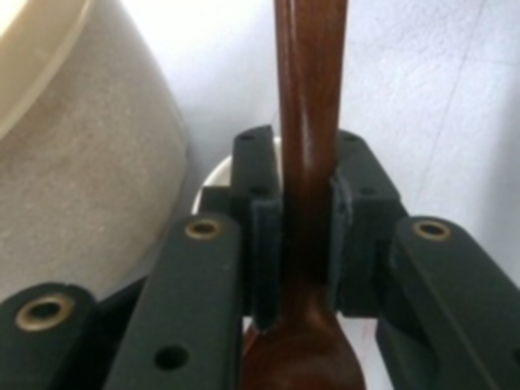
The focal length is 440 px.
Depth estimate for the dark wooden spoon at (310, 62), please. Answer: Maybe 9 cm.
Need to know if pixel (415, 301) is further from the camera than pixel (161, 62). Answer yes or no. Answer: No
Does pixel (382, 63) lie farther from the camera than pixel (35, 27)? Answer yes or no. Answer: Yes
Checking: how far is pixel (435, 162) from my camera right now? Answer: I'd say 22 cm.
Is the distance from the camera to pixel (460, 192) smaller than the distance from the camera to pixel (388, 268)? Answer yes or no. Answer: No
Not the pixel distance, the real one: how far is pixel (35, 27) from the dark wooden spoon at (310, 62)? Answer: Approximately 8 cm.
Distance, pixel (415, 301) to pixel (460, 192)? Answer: My estimate is 16 cm.
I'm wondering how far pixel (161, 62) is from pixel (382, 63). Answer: Roughly 15 cm.
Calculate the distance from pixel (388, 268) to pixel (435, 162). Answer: About 16 cm apart.
